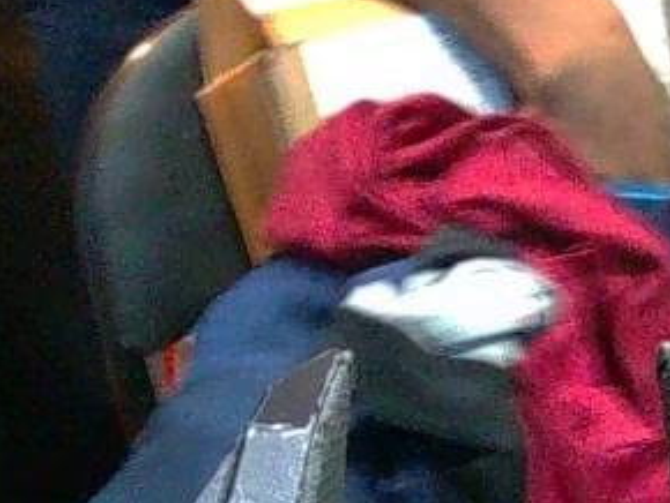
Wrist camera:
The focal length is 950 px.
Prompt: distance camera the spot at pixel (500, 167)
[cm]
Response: Depth: 34.3 cm.

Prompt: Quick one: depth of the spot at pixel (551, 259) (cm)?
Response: Its depth is about 31.0 cm.

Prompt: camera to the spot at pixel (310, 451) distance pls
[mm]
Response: 86 mm.

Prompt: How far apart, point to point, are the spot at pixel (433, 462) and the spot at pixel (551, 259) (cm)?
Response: About 9.0 cm apart.

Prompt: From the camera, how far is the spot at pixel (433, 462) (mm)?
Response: Maybe 253 mm.

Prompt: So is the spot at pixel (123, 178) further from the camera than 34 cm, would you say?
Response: yes

